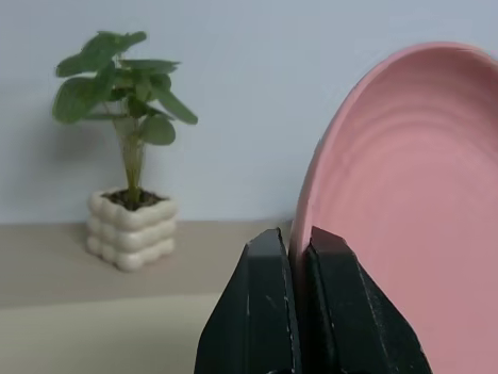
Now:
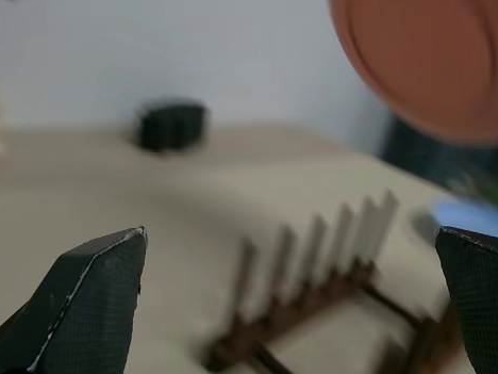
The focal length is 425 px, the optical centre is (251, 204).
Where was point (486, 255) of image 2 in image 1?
on the gripper
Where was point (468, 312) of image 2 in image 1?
on the gripper
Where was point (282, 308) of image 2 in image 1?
out of view
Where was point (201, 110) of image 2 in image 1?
hidden
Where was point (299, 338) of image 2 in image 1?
out of view
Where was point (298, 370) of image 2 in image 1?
out of view
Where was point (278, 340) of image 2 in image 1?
out of view
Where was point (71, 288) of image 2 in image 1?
on the gripper
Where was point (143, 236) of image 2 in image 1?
on the gripper
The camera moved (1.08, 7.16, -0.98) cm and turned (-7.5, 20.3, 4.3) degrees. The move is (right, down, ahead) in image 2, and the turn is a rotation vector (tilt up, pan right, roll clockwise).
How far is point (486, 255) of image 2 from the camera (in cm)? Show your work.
Match in image 1: it moves with the camera, so can't triangulate
Depth by eye ≈ 8.3 cm
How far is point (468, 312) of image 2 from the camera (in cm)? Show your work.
Match in image 1: it moves with the camera, so can't triangulate
Depth by eye ≈ 9.0 cm
